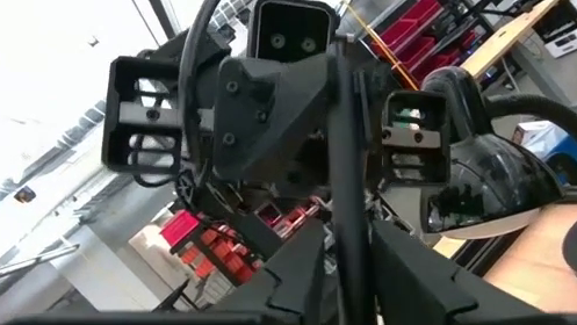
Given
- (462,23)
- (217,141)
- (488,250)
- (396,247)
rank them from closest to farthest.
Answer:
1. (396,247)
2. (217,141)
3. (488,250)
4. (462,23)

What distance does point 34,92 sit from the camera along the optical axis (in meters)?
3.33

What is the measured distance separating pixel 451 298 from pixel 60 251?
5.14 m

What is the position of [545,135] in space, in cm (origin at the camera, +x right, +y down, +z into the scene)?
(148.2, -15.8, 208.0)

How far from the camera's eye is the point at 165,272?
4445 mm

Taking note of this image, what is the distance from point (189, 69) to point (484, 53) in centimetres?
290.9

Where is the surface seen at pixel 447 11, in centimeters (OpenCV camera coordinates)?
(190.6, -181.1, 441.9)

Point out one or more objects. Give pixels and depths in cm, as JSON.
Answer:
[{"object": "thin black pen", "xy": [343, 135], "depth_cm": 11.3}]

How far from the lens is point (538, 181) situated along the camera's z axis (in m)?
0.31

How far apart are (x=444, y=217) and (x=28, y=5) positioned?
3.21 metres

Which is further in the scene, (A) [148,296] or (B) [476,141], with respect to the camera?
(A) [148,296]

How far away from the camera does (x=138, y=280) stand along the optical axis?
4.43 m

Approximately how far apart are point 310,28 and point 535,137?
7.789 ft

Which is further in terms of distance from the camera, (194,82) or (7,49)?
(7,49)

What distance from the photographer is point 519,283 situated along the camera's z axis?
18.86 inches

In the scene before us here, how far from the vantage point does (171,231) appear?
261.5 cm

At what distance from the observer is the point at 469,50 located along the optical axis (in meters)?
4.46

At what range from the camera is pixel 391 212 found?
88.42 inches
